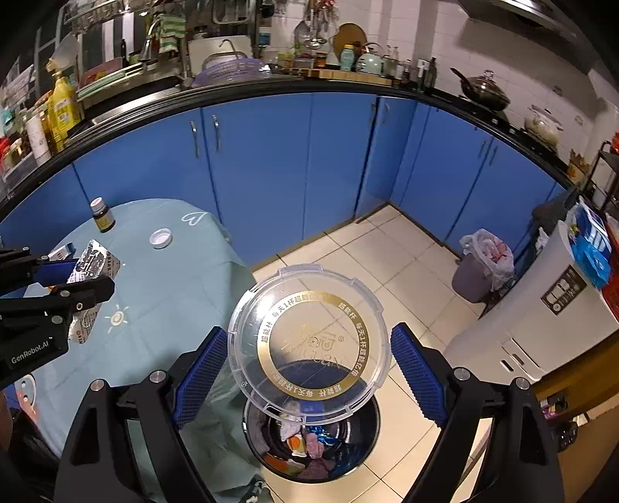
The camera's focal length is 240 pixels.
The open black trash bin @ (373, 430) lies at roughly 12.4 in from the camera.
In this image, the depth of point (385, 100) is roughly 32.6 in.
Seen from the camera, of point (233, 253) and point (347, 204) the further one is point (347, 204).
The scene depth at point (156, 342) is 9.4 in.
